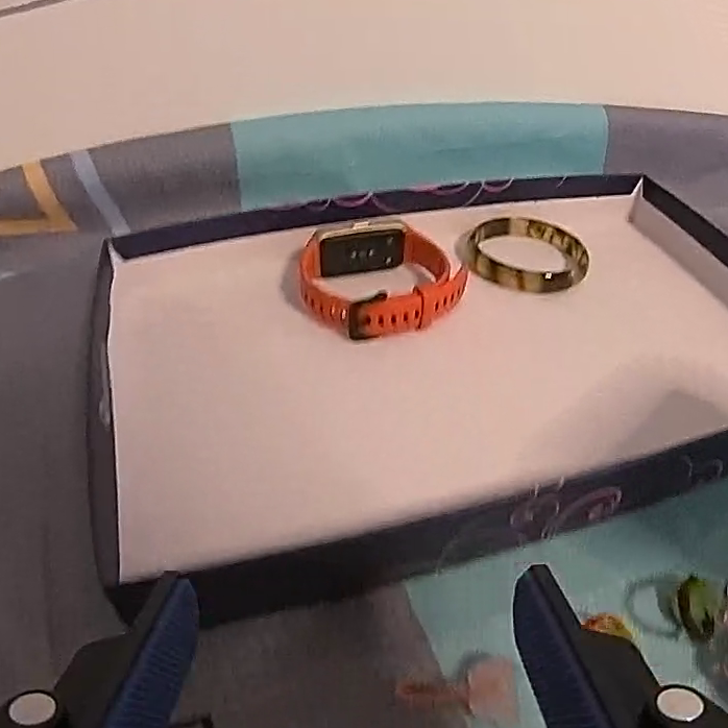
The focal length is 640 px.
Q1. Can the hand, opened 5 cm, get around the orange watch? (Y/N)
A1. N

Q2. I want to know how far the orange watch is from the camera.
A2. 28.7 cm

